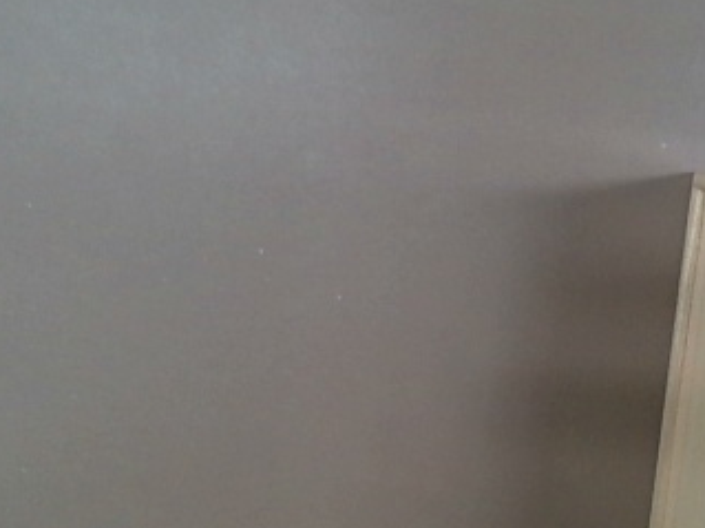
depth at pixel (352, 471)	65.9 centimeters
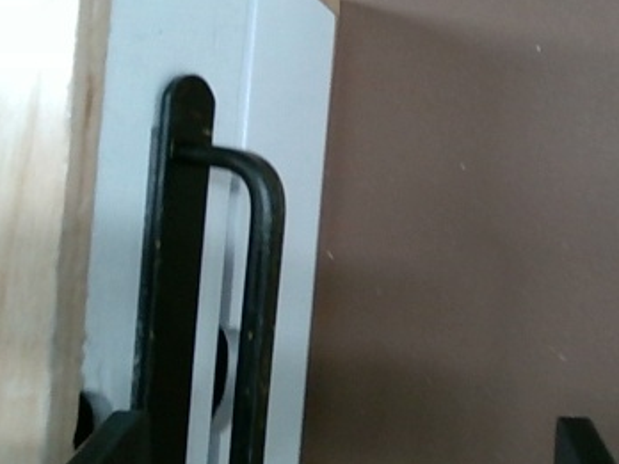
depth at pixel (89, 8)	16.7 centimeters
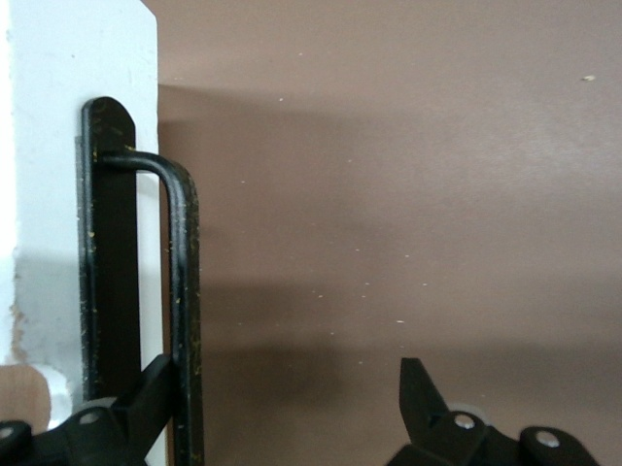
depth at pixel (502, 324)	27.3 centimeters
